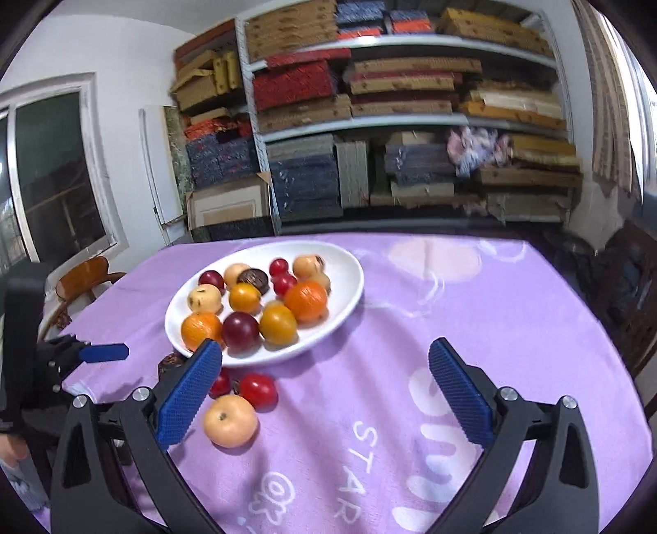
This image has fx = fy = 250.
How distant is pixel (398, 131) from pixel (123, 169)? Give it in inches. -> ~63.6 inches
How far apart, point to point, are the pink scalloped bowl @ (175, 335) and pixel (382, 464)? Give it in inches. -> There isn't a pink scalloped bowl in this view.
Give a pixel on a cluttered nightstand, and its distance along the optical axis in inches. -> I can't answer that: there isn't a cluttered nightstand in the photo.
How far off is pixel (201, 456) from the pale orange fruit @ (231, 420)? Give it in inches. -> ~2.0 inches
